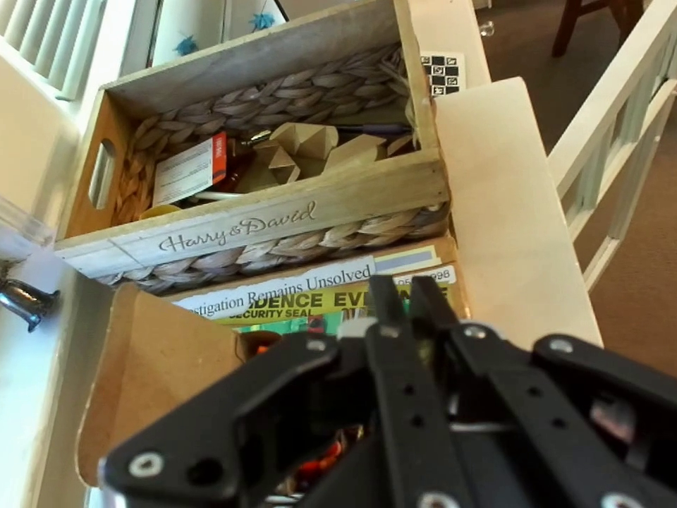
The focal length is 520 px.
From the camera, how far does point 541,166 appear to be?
1.470 ft

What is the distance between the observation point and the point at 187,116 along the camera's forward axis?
0.51 m

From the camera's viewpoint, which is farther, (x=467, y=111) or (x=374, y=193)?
(x=467, y=111)

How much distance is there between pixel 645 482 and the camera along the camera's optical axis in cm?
7.6

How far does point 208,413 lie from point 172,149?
1.593 feet

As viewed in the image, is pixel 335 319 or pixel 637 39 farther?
pixel 637 39

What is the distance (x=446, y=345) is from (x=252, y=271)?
0.31 metres

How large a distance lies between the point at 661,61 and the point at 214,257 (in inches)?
28.80

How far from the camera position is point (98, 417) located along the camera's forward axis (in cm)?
17.1

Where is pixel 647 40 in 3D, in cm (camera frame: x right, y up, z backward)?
(35.6, 24.7, -62.5)

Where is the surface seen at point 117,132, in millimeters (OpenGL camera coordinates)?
(-214, 118, -487)

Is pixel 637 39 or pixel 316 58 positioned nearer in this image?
pixel 316 58

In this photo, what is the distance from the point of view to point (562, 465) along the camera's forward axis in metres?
0.08

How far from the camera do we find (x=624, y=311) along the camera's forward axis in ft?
4.57

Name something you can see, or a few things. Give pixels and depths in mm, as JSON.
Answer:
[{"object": "basket", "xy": [344, 201], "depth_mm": 353}]

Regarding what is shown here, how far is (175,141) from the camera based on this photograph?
20.83 inches

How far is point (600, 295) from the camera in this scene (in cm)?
142.4

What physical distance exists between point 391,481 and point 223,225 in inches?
12.34
